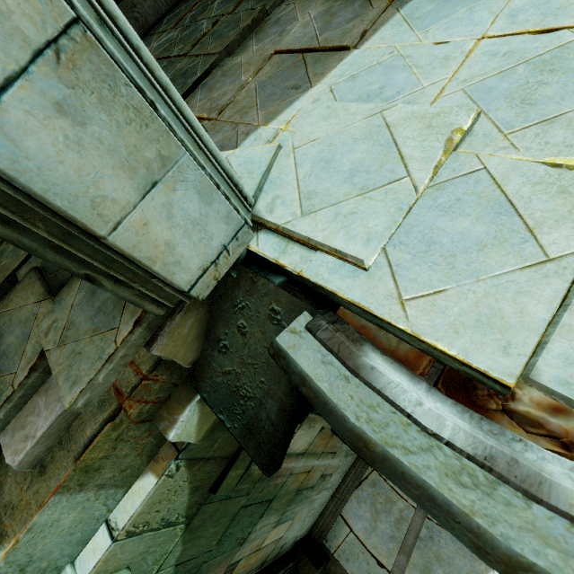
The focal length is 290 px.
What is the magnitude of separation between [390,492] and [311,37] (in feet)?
29.7

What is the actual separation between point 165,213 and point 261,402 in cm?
111

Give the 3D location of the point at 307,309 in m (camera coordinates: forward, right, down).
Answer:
(1.39, 0.10, 0.11)

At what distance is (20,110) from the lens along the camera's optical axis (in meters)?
0.75

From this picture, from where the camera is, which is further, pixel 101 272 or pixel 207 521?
pixel 207 521

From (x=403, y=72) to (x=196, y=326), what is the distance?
209 centimetres

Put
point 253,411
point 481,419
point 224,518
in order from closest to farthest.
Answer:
point 481,419, point 253,411, point 224,518

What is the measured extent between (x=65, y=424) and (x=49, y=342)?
1.88ft

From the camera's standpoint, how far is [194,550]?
315cm

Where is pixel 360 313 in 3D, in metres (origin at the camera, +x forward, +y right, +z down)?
(1.23, 0.32, 0.11)

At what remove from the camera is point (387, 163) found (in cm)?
141

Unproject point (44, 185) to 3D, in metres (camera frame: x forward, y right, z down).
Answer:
(0.84, -0.71, -0.30)

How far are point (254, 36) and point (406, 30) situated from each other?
1.88 m

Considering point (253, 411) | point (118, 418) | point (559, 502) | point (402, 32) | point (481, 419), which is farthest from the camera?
point (402, 32)

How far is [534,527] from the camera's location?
751 mm

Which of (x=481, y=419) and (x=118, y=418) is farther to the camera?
(x=118, y=418)

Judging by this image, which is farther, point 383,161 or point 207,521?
point 207,521

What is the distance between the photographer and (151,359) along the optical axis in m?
1.97

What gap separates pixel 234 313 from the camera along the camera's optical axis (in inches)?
69.3

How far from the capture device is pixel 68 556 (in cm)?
211

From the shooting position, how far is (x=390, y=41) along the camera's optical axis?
205cm

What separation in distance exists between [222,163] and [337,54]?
169 centimetres

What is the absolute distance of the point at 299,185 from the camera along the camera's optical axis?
5.24ft
